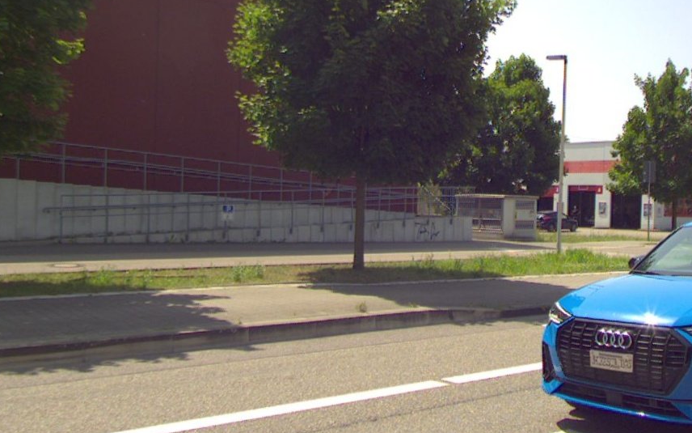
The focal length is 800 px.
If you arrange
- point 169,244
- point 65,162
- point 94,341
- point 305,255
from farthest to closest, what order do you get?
point 65,162
point 169,244
point 305,255
point 94,341

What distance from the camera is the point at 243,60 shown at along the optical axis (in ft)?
57.2

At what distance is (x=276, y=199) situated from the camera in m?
29.2

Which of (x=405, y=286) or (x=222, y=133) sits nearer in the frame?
(x=405, y=286)

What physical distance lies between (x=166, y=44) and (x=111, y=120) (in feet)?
9.99

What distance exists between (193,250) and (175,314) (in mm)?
10768

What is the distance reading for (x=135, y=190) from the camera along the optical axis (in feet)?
80.0

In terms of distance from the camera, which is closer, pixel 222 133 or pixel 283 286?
pixel 283 286

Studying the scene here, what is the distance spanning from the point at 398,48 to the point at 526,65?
2870 cm

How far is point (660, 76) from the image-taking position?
125 feet

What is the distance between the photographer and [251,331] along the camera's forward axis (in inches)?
396

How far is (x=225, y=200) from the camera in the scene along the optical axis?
2427cm

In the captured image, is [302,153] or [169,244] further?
[169,244]

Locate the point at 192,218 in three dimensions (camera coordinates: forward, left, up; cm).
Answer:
(2548, 473, -6)

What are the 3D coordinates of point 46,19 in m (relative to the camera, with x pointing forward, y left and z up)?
(11.53, 4.14, 2.64)

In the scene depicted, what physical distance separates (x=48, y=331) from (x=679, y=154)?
37.4m

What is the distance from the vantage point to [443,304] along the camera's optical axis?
12.2 meters

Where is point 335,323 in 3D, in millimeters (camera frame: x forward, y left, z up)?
(10760, 127, -1373)

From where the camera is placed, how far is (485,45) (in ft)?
53.1

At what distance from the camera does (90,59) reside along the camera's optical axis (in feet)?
82.7

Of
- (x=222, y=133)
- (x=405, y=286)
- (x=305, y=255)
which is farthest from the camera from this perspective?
(x=222, y=133)

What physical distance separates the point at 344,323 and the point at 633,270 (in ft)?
17.1

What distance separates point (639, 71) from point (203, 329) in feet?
110
